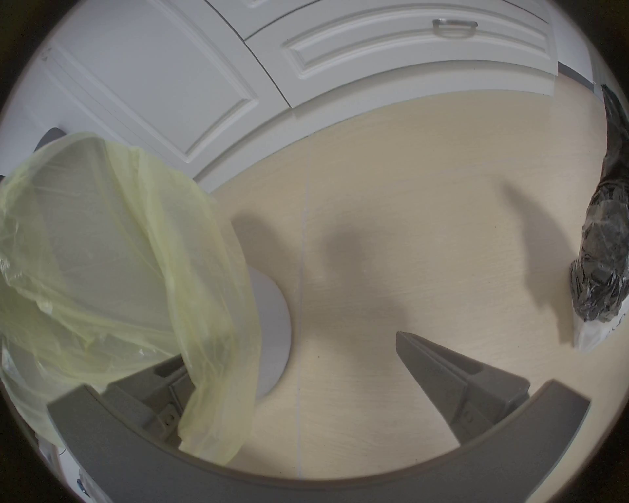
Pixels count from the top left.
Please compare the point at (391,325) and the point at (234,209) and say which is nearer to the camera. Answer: point at (391,325)
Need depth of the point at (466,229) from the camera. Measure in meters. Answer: 0.140
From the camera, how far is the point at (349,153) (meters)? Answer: 0.277
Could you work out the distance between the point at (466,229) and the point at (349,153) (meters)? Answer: 0.227
